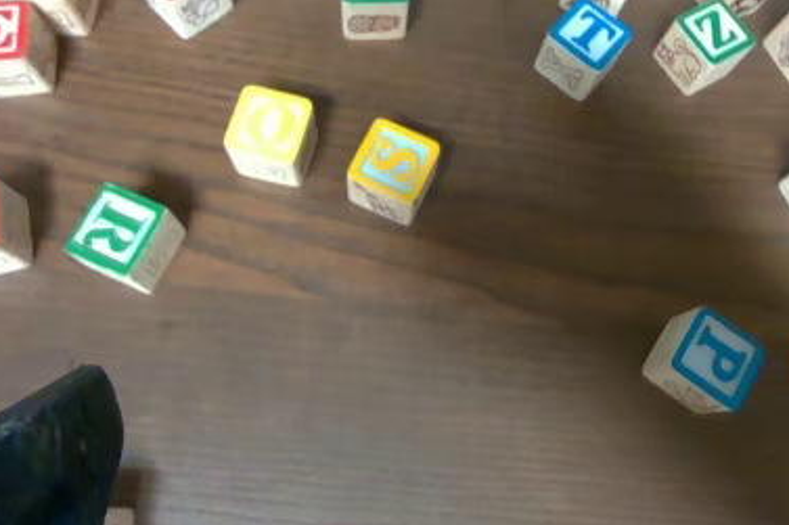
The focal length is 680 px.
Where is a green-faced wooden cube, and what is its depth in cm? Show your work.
Location: (128, 235)
Edges: (84, 216), (170, 259)
Size in pixels = sqrt((170 - 84)^2 + (259 - 216)^2) = 96 px
Physical size: about 3.6 cm
Distance from the camera = focal length * physical size / size in pixels = 680 * 3.6 / 96 = 25.5 cm
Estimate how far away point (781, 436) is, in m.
0.28
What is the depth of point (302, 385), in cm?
27.0
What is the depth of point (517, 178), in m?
0.31
